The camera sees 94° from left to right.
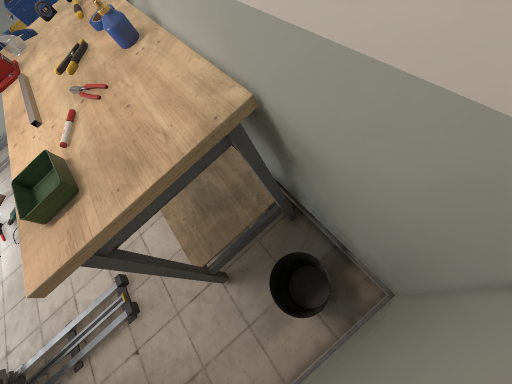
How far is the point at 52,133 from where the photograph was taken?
73.8 centimetres

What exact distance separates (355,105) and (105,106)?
0.713m

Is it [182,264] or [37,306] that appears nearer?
[182,264]

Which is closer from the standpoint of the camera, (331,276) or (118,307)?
(331,276)

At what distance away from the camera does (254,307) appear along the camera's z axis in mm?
1207

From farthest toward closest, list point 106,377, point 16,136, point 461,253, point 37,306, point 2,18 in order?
1. point 2,18
2. point 37,306
3. point 106,377
4. point 16,136
5. point 461,253

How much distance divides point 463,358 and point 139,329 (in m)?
1.555

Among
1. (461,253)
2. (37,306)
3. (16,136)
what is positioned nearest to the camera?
(461,253)

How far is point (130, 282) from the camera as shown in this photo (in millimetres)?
1510

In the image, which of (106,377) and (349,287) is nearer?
(349,287)

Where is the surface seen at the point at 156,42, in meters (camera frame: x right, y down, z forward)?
(-0.308, -0.463, 0.743)

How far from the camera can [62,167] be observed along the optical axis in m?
0.603

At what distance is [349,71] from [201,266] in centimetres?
105.8

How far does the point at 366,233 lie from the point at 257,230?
0.589 m

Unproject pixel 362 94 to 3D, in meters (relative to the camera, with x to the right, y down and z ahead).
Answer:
(0.109, -0.100, 0.245)

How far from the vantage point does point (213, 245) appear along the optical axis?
44.93 inches

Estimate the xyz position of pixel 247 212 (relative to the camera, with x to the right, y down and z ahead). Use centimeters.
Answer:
(-4.1, 9.8, 114.9)

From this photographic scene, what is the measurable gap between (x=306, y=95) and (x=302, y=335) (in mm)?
1099

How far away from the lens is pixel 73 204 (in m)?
0.572

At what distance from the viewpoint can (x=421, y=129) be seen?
0.215m

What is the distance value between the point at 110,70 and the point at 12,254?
219.2cm

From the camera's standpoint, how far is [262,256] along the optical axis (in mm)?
1294

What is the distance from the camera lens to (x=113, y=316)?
1455mm
